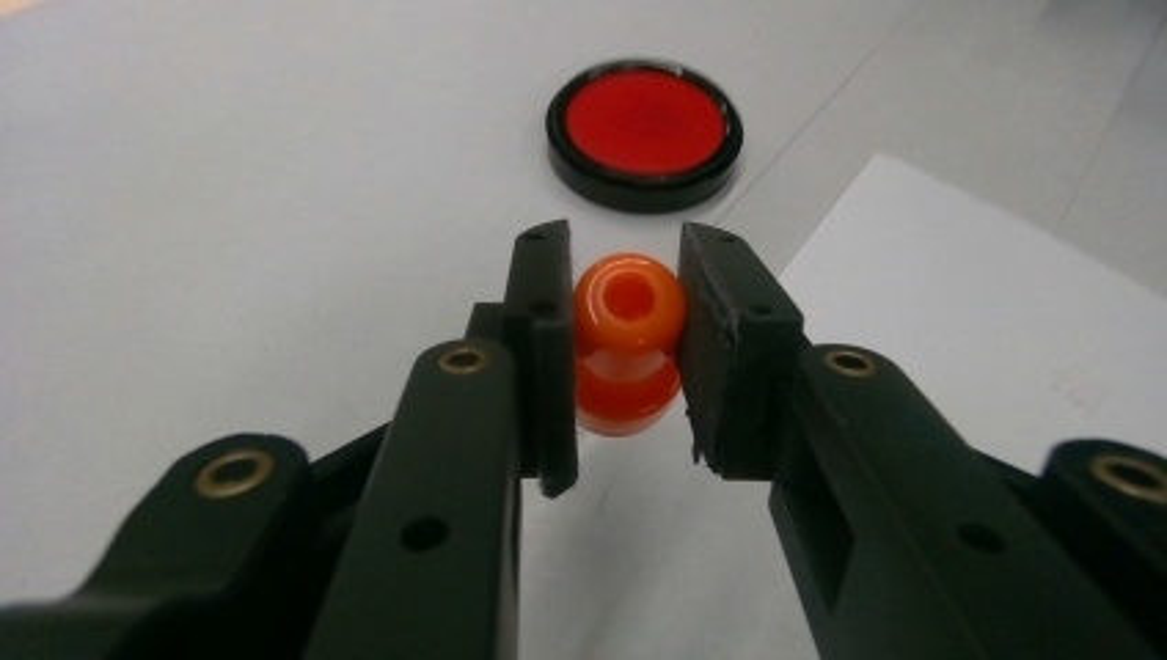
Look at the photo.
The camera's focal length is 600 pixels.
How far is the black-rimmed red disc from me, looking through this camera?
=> 208 mm.
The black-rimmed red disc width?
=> 66 mm.
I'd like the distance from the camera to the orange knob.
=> 106 mm.
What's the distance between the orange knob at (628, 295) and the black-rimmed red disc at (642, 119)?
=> 123 mm.
